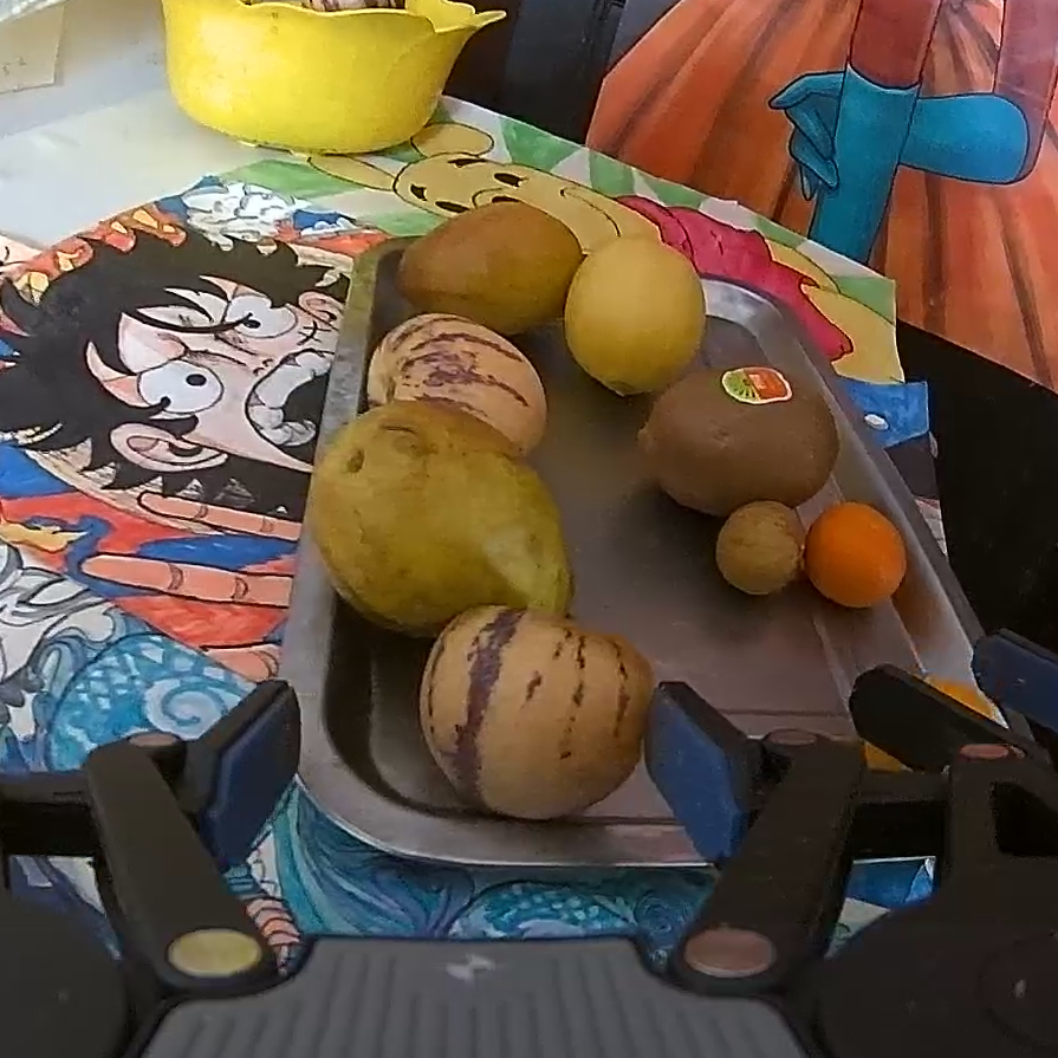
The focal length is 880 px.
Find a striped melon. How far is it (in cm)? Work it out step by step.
Location: (533, 709)
Opposite edges: (511, 817), (551, 614)
Size in the image = √((551 - 511)² + (817 - 614)²) = 207 px
True size ≈ 4.0 cm
Depth = focal length × true size / size in the image = 880 × 4.0 / 207 = 17.0 cm
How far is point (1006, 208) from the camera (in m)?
0.706
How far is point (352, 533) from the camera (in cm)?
18.5
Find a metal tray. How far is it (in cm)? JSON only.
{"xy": [701, 636], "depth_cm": 24.3}
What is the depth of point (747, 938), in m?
0.061
